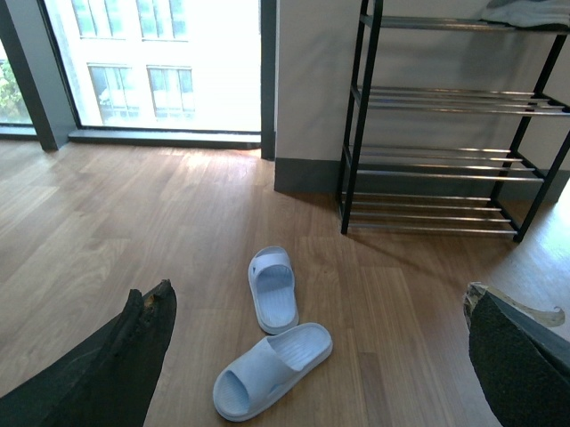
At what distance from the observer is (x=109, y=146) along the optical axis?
1486 millimetres

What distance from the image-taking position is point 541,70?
0.86 metres

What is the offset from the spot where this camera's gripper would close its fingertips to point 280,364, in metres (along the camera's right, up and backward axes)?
(-0.015, -0.209, -0.458)

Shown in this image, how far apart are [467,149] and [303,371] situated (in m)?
0.79

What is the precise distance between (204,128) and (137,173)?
43.2 centimetres

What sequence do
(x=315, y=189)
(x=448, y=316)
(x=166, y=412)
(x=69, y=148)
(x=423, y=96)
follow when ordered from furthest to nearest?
(x=69, y=148), (x=315, y=189), (x=423, y=96), (x=448, y=316), (x=166, y=412)

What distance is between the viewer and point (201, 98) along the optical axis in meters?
1.50

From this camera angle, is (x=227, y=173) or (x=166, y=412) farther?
(x=227, y=173)

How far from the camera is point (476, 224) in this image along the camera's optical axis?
98.9cm

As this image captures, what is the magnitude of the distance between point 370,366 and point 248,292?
29.2 cm

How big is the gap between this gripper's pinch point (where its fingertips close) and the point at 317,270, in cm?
74.0

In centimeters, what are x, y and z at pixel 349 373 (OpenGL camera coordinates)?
(11.4, -27.2, -62.3)

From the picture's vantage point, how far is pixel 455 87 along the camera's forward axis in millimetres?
913

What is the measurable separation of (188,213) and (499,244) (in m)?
0.85

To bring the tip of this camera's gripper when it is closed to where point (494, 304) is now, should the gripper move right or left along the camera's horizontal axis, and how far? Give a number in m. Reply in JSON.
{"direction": "right", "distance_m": 0.043}

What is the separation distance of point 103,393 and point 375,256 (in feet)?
2.79

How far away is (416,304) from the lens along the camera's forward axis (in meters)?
0.75

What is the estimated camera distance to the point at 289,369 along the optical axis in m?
0.56

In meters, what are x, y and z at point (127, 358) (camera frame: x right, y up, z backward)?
(-0.033, -0.030, -0.074)

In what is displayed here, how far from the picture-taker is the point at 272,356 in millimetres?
563

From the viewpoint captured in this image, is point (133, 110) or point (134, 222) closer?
point (134, 222)

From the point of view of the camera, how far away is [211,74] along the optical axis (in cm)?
144.7

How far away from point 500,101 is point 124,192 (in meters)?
1.11

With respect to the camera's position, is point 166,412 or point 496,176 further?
point 496,176

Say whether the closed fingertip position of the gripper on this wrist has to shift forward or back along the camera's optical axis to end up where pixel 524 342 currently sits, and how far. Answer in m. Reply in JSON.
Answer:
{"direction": "back", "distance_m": 0.026}

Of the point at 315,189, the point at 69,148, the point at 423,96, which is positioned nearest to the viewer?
the point at 423,96

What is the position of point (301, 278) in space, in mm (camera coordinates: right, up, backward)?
(38, -136, -807)
